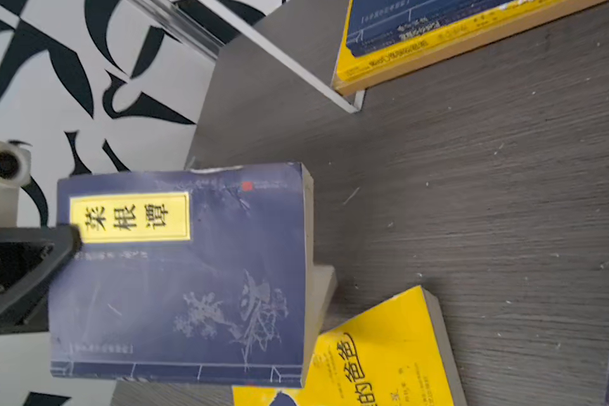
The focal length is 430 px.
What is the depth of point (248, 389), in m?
0.39
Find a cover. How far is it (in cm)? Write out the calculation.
Position in the image: (177, 298)
Opposite edges: (68, 265), (307, 275)
Size in pixels = sqrt((307 - 68)^2 + (275 - 265)^2) = 239 px
Real size: about 16.9 cm
Depth = focal length * real size / size in pixels = 430 * 16.9 / 239 = 30.4 cm
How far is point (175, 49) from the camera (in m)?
0.82
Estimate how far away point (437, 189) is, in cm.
33.3
